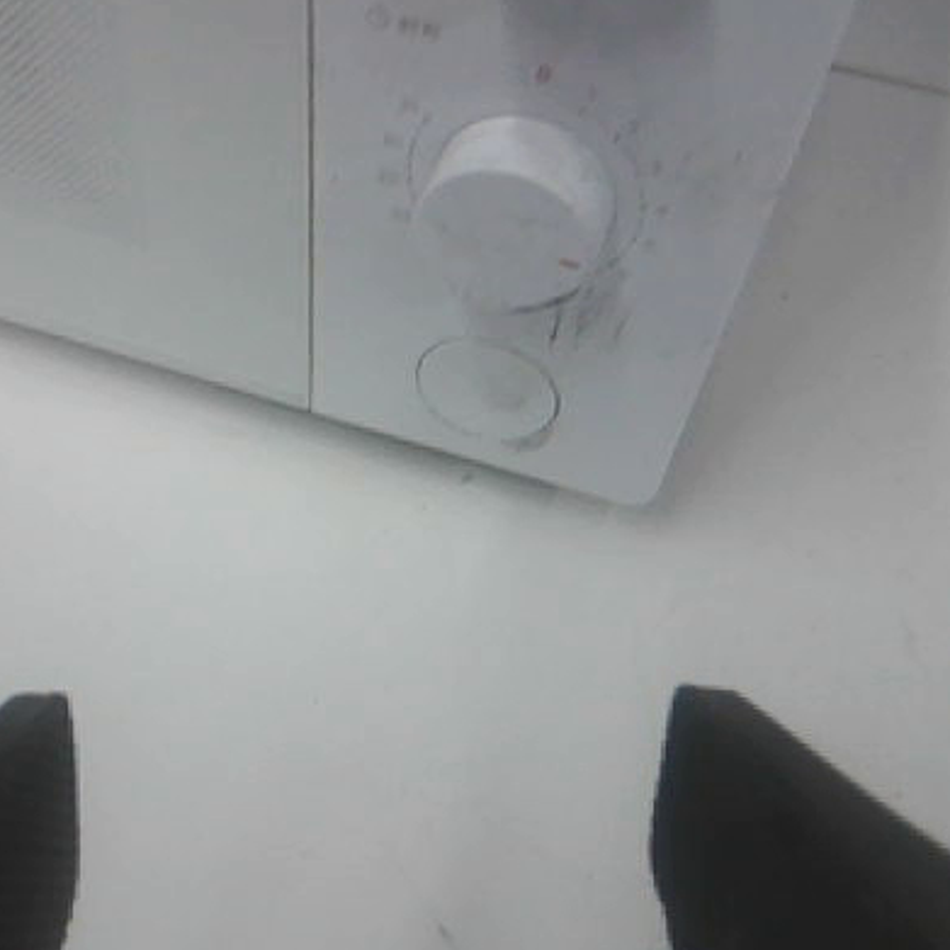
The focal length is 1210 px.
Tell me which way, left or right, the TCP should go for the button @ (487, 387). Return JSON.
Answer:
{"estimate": "right"}
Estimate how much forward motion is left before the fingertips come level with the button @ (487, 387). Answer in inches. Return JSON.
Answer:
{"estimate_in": 7.1}
